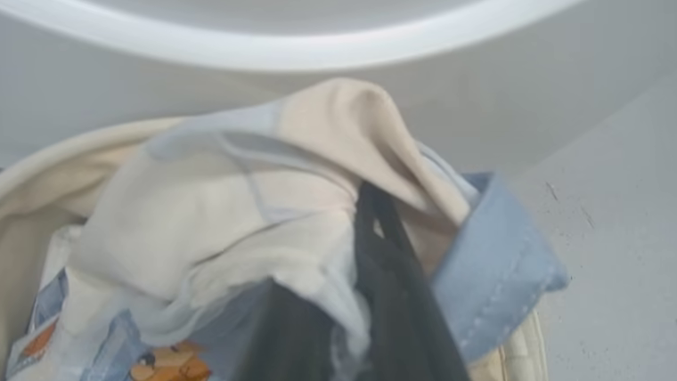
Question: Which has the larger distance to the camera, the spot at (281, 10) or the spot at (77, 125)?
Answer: spot at (77, 125)

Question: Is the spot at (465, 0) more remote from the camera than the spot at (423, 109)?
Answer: no

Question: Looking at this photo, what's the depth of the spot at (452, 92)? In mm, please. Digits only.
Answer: 264

